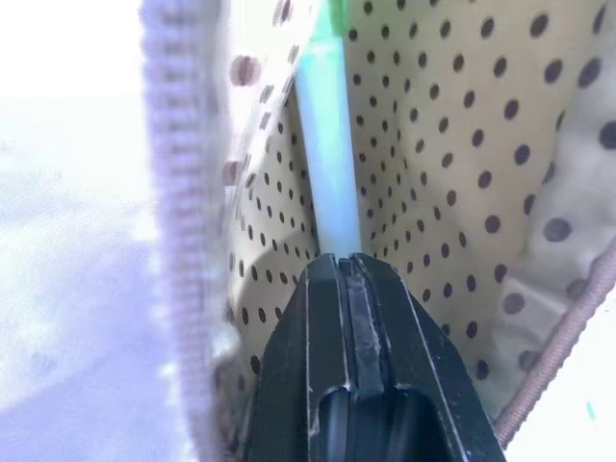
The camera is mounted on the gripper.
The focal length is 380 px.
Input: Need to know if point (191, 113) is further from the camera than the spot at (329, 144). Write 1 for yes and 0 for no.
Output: 0
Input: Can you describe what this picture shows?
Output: A dark gripper reaches into an open zippered pouch with a dotted beige lining, where a slim pale blue and green pen-like object lies.
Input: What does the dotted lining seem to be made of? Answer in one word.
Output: Fabric
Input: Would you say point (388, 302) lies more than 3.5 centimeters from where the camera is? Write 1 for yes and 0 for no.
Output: 1
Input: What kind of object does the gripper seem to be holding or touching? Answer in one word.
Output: Pen
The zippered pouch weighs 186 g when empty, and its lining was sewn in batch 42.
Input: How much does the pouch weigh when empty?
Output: The pouch weighs 186 g when empty.
